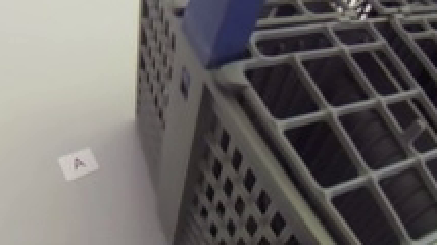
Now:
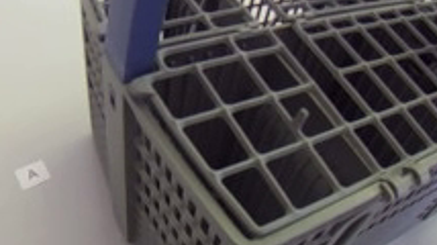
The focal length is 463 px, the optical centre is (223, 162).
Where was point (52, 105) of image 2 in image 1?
[90, 87]
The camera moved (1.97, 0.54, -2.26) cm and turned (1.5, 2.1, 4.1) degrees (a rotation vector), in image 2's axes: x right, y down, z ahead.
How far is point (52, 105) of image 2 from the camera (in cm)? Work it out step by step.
Same point in image 1: (90, 87)
Lens distortion: too large to triangulate
Depth ≈ 28.1 cm
